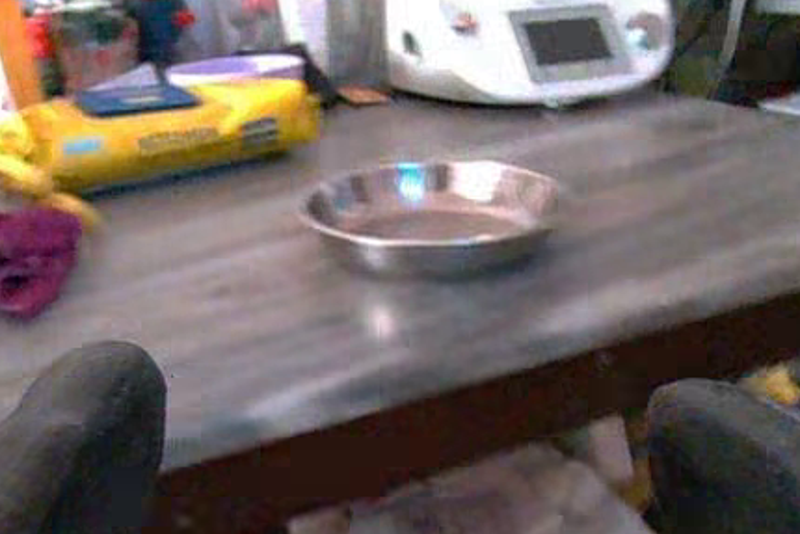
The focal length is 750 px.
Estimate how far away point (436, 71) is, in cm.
76.5
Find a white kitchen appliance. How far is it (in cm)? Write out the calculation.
Position in the image: (521, 2)
Edge pixels: (386, 2), (668, 2)
Size in pixels = 668 - 386 = 282 px
True size ≈ 29.4 cm
Distance from the camera = focal length * true size / size in pixels = 750 * 29.4 / 282 = 78.2 cm
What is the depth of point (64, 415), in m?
0.075
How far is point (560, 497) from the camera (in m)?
0.895
